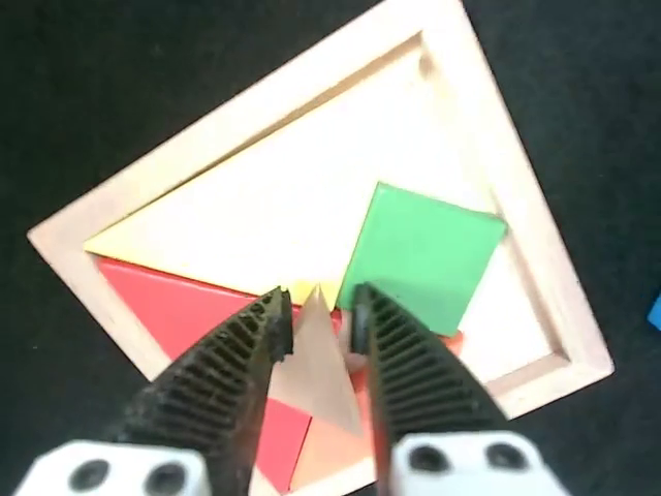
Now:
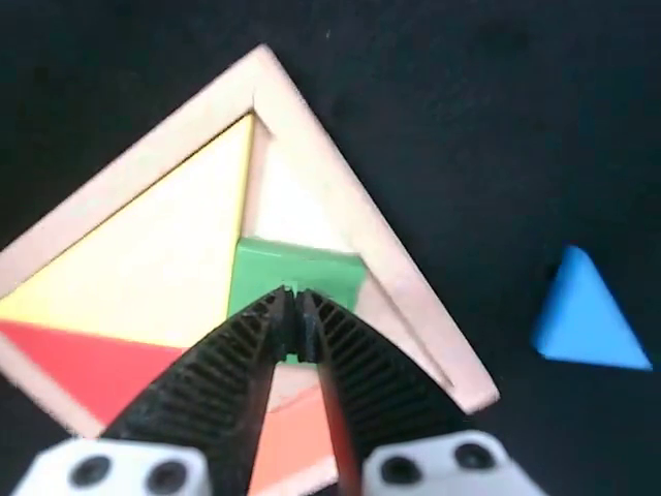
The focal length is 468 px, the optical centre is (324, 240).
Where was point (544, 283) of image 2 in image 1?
out of view
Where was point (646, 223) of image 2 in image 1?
out of view
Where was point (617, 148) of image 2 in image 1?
out of view
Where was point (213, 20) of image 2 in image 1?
out of view
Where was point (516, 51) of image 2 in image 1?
out of view
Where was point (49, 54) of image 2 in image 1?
out of view
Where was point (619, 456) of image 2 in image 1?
out of view
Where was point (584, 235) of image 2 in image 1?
out of view
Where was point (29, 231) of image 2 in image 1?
[147, 153]
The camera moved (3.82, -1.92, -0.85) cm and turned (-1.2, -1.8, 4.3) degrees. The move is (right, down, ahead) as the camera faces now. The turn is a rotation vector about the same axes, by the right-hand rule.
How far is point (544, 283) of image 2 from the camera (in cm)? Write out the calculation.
Same point in image 1: out of view, so can't triangulate
Depth by eye ≈ 14.4 cm
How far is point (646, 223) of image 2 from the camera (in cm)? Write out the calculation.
Same point in image 1: out of view, so can't triangulate
Depth by eye ≈ 13.8 cm
